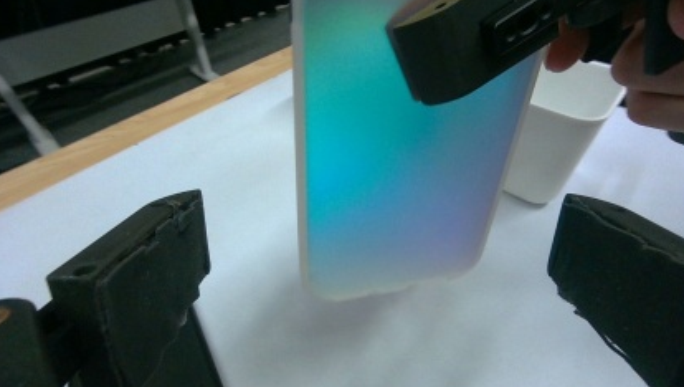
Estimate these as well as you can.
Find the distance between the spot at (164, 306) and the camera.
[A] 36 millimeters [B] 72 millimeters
B
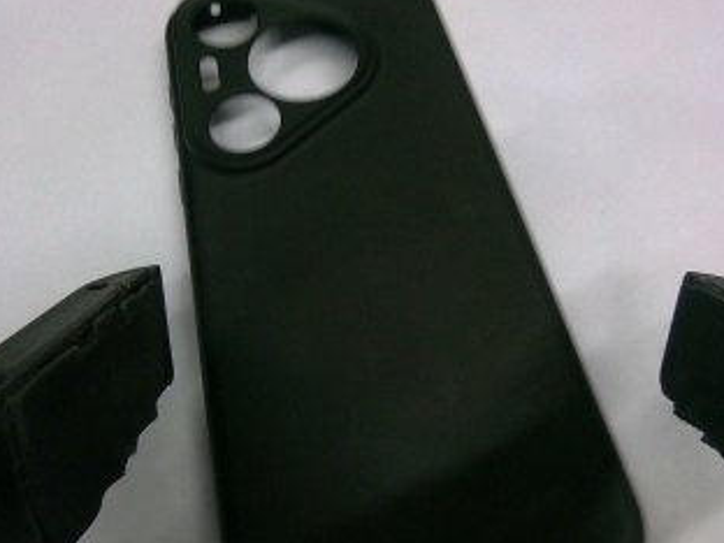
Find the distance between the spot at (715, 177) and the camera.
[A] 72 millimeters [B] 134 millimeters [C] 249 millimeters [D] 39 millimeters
B
